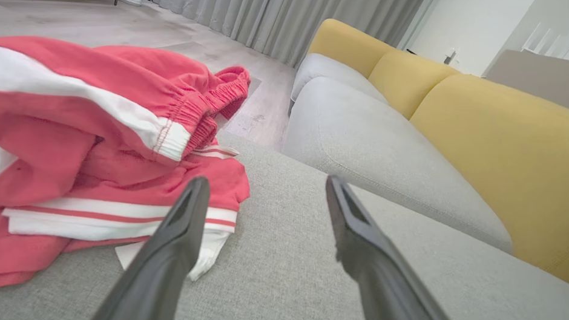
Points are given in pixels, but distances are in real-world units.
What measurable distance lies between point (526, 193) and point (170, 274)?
1.017m

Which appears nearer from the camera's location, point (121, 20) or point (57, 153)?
point (57, 153)

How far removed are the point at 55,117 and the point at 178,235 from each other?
0.381 ft

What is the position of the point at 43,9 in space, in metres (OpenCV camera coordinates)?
(-1.449, -0.907, 1.646)

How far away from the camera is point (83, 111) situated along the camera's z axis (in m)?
0.147

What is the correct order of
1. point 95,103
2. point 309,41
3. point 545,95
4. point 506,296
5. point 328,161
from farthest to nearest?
point 309,41 → point 545,95 → point 328,161 → point 506,296 → point 95,103

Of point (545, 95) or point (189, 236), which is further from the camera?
point (545, 95)

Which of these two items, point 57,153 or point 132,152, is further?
point 132,152

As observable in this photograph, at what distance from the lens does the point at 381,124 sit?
1.022 m

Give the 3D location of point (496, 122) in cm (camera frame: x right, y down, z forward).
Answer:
(74.0, -13.1, 106.1)

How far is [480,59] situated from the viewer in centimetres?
186.2

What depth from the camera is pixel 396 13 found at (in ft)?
11.181

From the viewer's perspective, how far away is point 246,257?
9.61 inches

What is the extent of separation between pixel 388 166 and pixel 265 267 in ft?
1.806

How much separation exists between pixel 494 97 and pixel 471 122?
12.1 cm

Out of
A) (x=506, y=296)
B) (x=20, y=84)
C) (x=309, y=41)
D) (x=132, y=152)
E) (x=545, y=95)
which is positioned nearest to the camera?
(x=20, y=84)

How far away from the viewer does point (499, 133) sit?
1.022 metres

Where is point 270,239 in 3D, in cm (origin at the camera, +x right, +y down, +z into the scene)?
(-1.3, 7.4, 27.5)

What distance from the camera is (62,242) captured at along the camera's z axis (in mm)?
174

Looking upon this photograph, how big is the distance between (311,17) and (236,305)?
3.730 meters

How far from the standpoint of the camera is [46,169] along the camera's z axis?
0.156 m

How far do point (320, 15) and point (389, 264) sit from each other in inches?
149.94

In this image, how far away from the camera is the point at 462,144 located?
117.4cm
